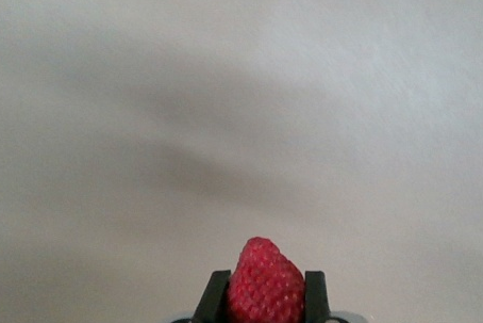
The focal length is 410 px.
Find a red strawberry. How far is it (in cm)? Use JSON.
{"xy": [265, 295], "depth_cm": 13.5}
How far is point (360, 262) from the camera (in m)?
0.335
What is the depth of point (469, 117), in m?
0.313
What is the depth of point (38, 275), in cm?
33.8
